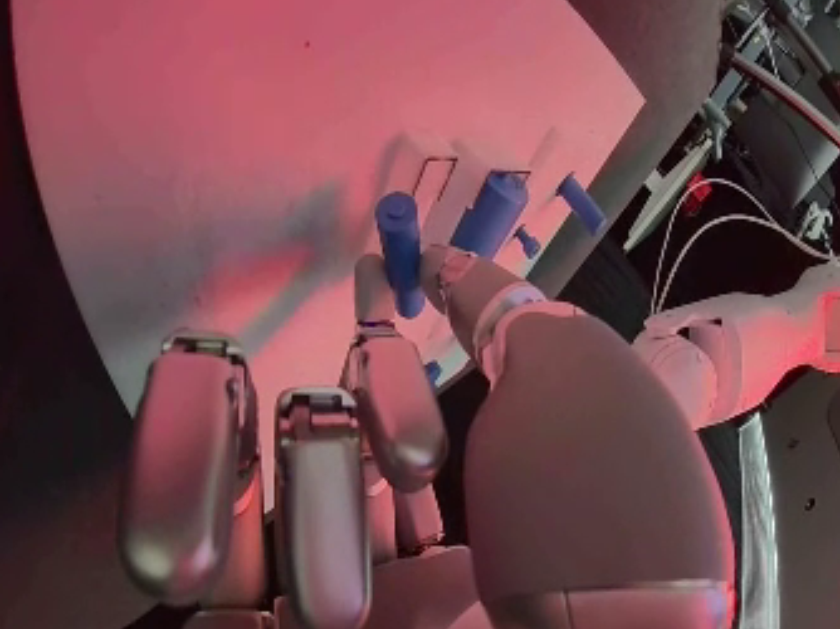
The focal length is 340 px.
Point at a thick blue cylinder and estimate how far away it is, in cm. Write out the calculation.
Pixel: (499, 205)
Edges: (474, 205), (515, 225)
Size in pixels = √((515 − 474)² + (225 − 205)²) = 46 px
Real size ≈ 2.1 cm
Depth = focal length × real size / size in pixels = 340 × 2.1 / 46 = 15.5 cm
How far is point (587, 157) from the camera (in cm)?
25.8
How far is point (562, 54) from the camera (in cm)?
13.8
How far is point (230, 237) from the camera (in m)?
0.090
